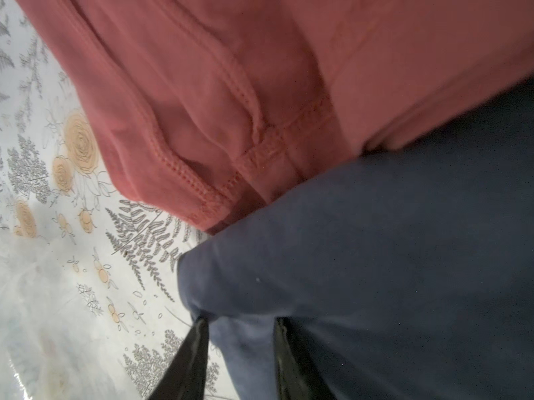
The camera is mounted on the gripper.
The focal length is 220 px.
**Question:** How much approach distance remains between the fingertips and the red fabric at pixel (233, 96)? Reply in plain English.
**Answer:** It's 1.3 cm.

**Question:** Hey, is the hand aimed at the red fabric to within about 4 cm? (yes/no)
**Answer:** No

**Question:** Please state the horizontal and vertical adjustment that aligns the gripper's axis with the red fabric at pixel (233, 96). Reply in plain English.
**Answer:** Go 0.3 cm to the left and 8.4 cm up.

